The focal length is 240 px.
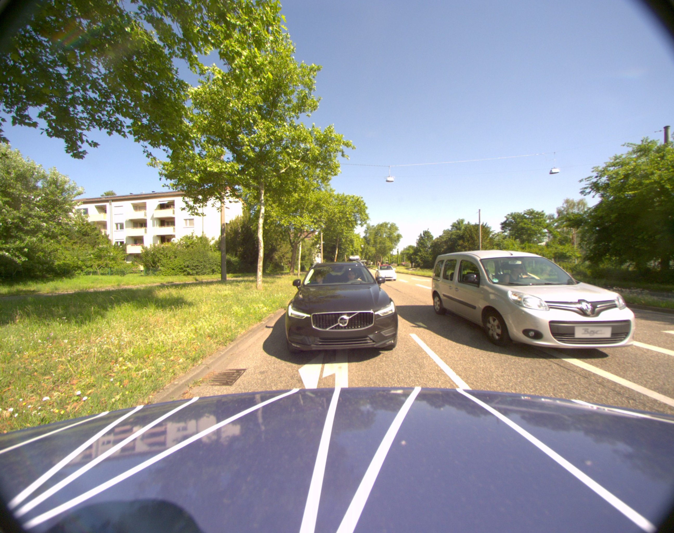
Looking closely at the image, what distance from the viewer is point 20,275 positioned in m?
19.8

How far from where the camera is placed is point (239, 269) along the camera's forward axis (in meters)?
35.3

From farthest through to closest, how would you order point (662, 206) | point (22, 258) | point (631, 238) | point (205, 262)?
1. point (205, 262)
2. point (631, 238)
3. point (22, 258)
4. point (662, 206)

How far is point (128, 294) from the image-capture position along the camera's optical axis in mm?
11848

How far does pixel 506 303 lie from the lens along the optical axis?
3.91m

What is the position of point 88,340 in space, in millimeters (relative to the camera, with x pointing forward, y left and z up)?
(4872, 5137, -1473)

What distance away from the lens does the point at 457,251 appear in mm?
47315

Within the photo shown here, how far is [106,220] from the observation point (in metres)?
39.6

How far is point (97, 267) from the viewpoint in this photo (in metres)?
25.7

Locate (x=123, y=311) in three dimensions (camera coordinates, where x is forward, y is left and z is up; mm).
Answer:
(7871, 7158, -1406)

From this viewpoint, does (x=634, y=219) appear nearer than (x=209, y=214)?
Yes

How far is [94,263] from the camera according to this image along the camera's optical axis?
25.9 meters

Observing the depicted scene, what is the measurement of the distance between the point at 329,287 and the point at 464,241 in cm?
4522

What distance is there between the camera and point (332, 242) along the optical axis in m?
48.6

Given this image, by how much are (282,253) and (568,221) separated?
38.3 m

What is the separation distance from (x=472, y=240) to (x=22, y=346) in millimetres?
51713

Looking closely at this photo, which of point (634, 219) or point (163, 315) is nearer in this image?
point (163, 315)

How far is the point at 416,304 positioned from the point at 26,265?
25.1 m

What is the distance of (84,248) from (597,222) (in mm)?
54135

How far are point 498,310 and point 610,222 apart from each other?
17974 millimetres

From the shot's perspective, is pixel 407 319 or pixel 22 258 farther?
pixel 22 258

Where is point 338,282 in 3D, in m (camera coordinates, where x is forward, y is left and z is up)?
(6.95, -0.02, -0.38)

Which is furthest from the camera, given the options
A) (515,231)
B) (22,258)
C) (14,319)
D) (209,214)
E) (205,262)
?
(515,231)
